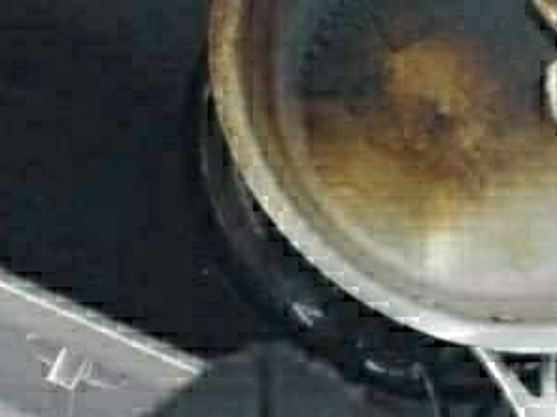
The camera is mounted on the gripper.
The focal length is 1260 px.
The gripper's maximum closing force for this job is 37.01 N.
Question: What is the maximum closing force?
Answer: The maximum closing force is 37.01 N.

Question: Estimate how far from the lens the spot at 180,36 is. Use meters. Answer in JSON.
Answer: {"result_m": 0.470}

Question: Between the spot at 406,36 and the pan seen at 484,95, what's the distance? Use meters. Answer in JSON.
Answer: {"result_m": 0.038}

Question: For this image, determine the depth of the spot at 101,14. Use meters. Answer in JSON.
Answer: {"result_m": 0.467}

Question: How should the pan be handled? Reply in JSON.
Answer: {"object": "pan", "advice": "Treat it as hot, keep it level and avoid touching the metal rim"}

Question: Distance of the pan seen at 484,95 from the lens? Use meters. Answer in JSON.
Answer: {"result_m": 0.496}

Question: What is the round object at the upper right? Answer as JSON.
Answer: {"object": "pan"}

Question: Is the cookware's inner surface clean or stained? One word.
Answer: Stained

